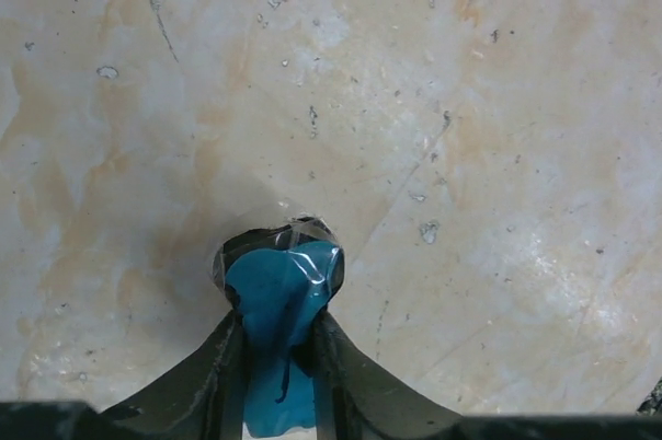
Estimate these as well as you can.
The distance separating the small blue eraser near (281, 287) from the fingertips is 2.5 centimetres.
